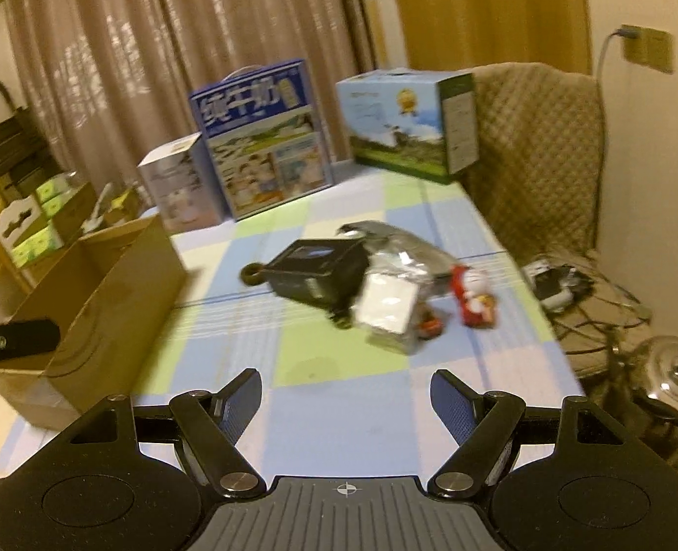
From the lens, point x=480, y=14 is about 64cm away.
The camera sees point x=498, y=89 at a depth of 71cm.
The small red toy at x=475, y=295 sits 38cm from the camera.
